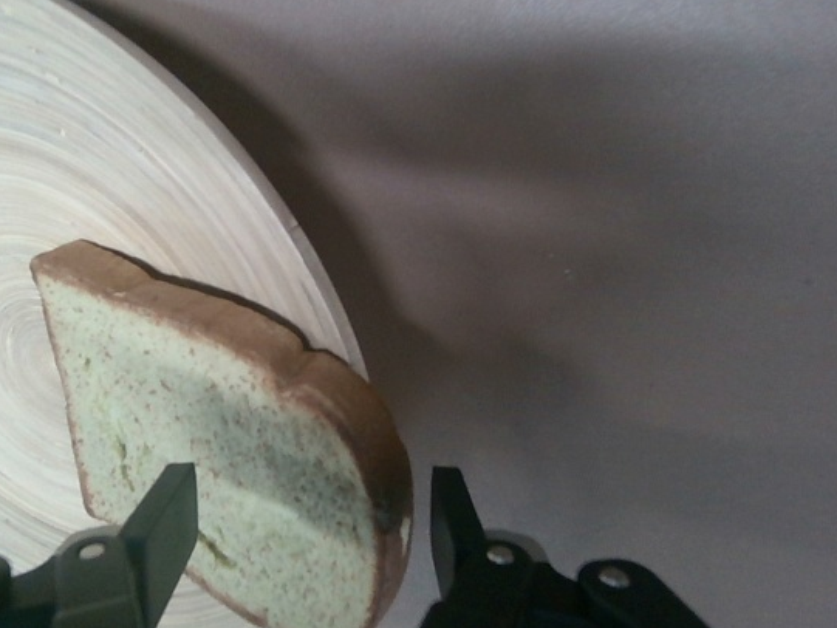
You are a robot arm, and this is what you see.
2 centimeters forward along the gripper axis — would that still leave it short of the plate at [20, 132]? Return a boolean.
Answer:
true
lateral/vertical alignment correction for the bread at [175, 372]
Answer:
Approximately 4.2 centimeters to the left and 3.0 centimeters up.
For alignment with the plate, would you move the gripper left or right?
Answer:
For the plate, it's left.
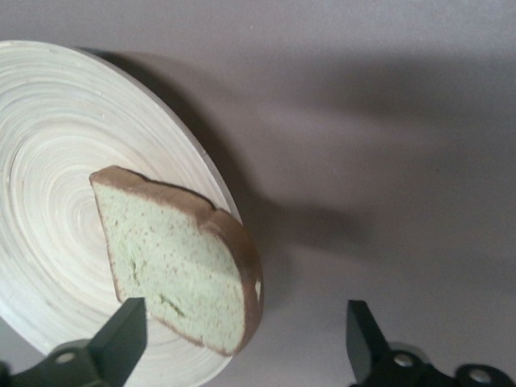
5.9 centimeters forward along the gripper axis — would that still leave it short of the plate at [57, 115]? Return a boolean.
Answer:
true
lateral/vertical alignment correction for the plate
Answer:
Approximately 14.3 centimeters to the left and 9.3 centimeters up.
For alignment with the bread, would you move the gripper left or right?
Answer:
For the bread, it's left.
